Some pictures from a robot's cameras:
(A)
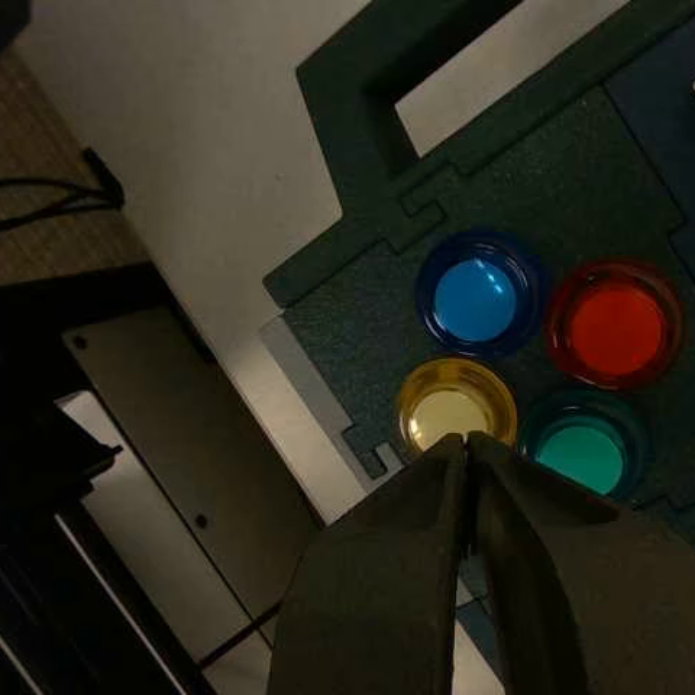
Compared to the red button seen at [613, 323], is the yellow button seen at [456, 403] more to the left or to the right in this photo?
left
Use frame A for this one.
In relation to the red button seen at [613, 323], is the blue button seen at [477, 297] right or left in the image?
left
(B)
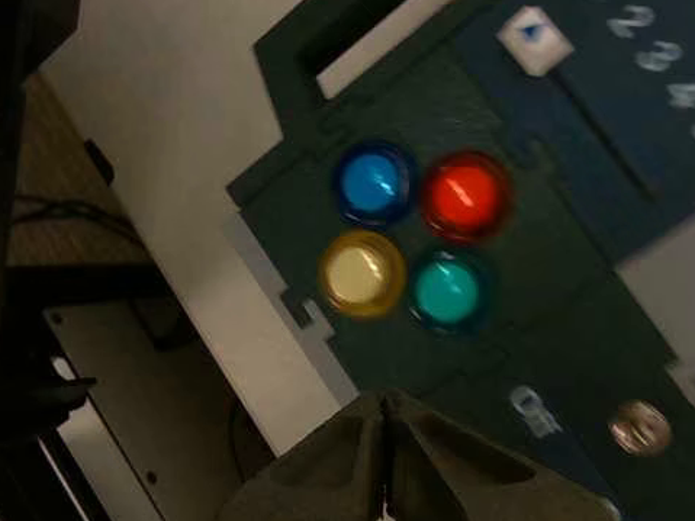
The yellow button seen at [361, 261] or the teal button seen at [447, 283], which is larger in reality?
the yellow button
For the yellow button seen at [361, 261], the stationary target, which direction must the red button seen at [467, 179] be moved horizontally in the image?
left
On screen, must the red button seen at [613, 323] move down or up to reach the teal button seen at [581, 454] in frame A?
down
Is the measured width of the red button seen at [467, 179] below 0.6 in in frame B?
no
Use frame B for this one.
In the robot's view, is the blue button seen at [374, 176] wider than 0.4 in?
yes
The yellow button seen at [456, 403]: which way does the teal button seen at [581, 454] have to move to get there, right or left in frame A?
left
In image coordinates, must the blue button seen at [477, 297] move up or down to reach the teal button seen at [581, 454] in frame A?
down
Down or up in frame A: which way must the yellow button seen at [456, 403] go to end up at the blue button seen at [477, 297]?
up
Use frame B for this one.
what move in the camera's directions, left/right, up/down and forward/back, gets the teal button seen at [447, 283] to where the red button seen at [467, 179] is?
right: 0.2 in, up: 1.4 in, back: 0.2 in
